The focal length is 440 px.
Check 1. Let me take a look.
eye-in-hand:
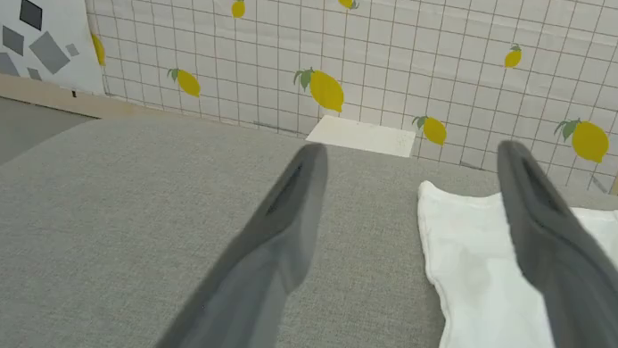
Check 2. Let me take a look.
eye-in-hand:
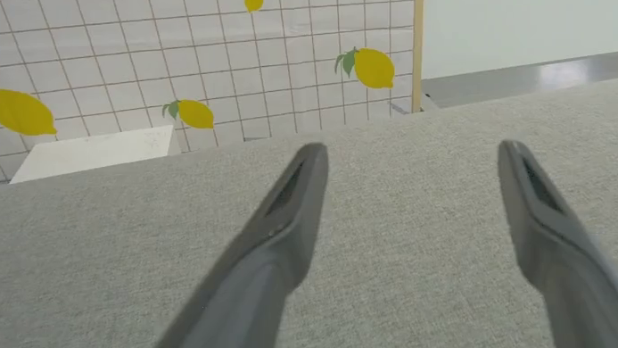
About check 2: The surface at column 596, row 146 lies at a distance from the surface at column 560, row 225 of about 25.9 centimetres.
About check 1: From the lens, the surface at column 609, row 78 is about 76.4 centimetres away.
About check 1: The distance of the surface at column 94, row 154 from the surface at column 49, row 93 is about 97.2 centimetres.
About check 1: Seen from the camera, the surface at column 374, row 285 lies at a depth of 31.4 centimetres.
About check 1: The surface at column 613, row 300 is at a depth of 6.3 centimetres.
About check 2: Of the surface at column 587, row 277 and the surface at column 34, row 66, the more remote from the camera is the surface at column 34, row 66.
